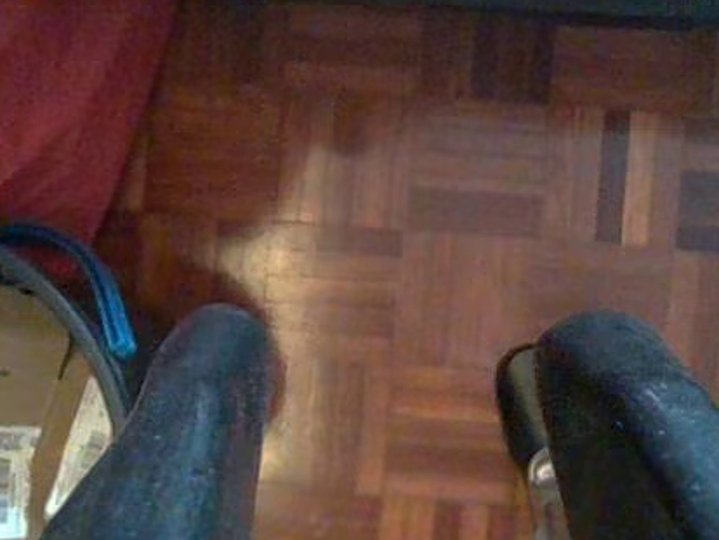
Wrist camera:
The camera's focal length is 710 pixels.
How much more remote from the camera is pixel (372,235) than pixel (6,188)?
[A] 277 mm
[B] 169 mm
[B]
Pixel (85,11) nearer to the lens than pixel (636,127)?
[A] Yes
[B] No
[A]
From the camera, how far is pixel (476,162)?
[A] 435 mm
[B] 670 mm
[B]
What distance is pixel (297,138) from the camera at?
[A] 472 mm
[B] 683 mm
[B]
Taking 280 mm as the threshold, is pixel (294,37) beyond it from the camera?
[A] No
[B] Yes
[B]
